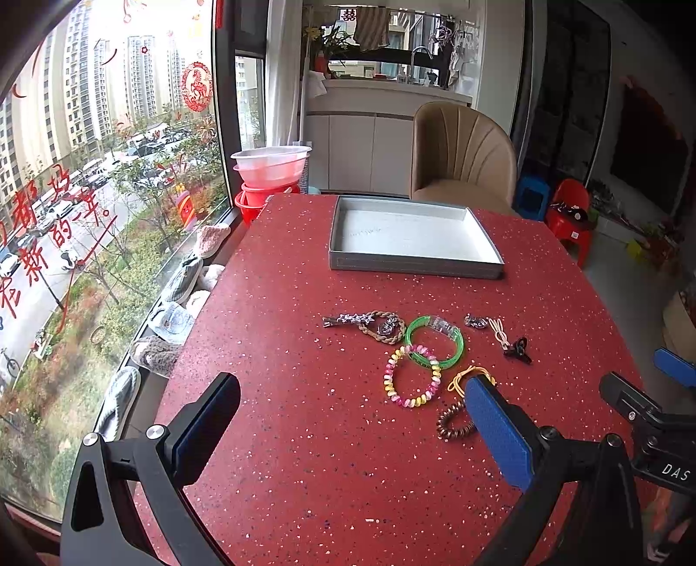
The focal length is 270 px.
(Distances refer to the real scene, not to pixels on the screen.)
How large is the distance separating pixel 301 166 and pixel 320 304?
100.4cm

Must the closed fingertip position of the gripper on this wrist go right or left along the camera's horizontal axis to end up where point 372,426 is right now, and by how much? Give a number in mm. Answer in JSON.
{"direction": "right", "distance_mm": 21}

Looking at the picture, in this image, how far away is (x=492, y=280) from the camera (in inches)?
16.29

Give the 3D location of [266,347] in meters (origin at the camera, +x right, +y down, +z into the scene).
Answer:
(-0.101, 0.060, 0.306)

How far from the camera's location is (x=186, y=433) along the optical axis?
0.065m

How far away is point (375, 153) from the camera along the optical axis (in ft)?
5.140

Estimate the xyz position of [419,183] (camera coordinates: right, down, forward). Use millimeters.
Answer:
(271, -455, 976)

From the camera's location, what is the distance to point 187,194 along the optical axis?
36.33 inches

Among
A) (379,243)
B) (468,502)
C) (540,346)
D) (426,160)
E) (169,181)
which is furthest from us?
(426,160)

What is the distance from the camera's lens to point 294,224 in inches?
20.21

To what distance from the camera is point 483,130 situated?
96.3 cm

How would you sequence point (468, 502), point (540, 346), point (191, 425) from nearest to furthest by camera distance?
point (191, 425), point (468, 502), point (540, 346)

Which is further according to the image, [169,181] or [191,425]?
[169,181]

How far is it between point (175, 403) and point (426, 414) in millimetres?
277

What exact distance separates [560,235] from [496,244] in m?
1.406

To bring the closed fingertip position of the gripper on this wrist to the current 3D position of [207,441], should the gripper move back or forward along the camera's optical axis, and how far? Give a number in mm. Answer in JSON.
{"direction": "back", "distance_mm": 57}

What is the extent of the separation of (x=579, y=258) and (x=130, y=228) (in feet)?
7.899

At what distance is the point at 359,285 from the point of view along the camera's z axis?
39.0 cm

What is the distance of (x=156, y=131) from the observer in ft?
2.067

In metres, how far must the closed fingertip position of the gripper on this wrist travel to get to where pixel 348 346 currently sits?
0.184

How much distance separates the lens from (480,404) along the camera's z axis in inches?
3.63

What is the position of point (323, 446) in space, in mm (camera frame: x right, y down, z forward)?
(-26, 142, 227)

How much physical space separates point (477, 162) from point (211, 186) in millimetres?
1281

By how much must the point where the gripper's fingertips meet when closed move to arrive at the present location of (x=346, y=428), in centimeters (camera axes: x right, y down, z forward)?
(-0.4, 9.4, 11.2)

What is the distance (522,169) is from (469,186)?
941 mm

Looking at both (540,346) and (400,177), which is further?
(400,177)

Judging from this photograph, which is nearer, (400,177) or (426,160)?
(426,160)
